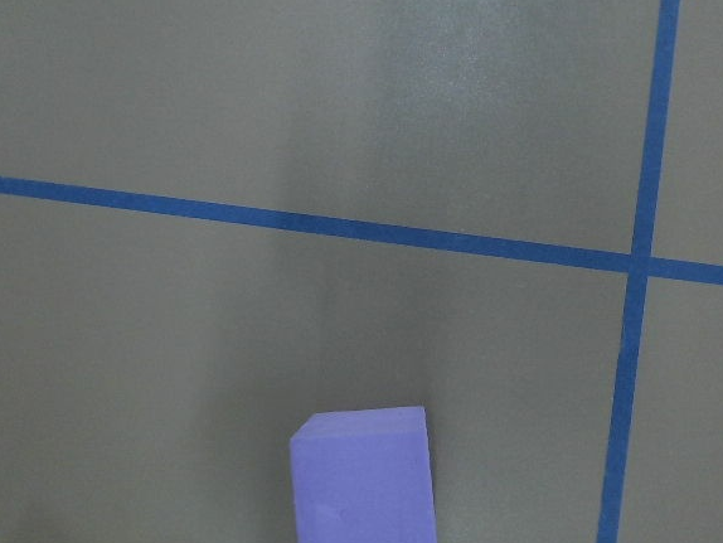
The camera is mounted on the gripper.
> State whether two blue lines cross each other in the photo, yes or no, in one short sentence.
Yes, two blue lines cross on the right side.
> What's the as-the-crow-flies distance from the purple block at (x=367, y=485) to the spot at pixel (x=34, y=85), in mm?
296
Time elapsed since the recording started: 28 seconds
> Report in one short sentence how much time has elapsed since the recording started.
28 seconds have elapsed since the recording started.
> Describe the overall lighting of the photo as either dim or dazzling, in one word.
Dim
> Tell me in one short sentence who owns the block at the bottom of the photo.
I can't tell who owns the block from the photo.
